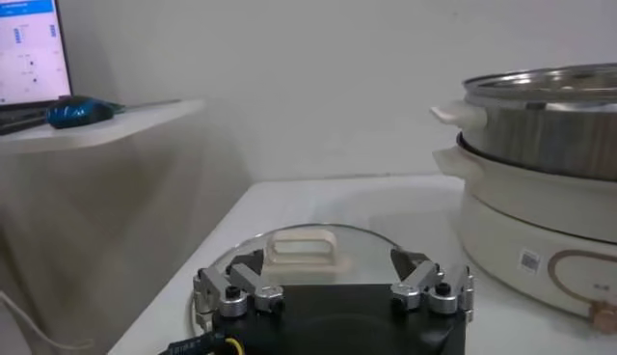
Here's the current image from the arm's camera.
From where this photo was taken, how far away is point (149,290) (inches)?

35 inches

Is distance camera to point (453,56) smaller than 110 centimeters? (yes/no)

yes

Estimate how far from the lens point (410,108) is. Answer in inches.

26 inches

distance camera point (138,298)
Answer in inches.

36 inches

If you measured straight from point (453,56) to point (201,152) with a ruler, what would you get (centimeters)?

59 centimeters

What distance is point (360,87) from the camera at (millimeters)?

666 millimeters

